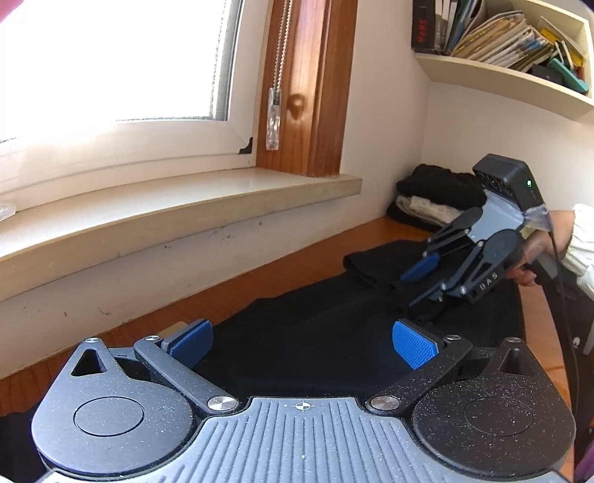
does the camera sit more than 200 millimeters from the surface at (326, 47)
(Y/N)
Y
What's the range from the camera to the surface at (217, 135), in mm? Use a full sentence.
Along the camera's viewing axis, the surface at (217, 135) is 346 millimeters out.
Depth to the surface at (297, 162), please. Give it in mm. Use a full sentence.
The z-distance from the camera to the surface at (297, 162) is 378 millimeters.
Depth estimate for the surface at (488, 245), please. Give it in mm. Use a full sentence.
In this image, the depth of the surface at (488, 245) is roughly 247 millimeters.
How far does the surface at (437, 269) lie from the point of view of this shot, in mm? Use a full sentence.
The estimated depth of the surface at (437, 269) from the camera is 321 millimeters.
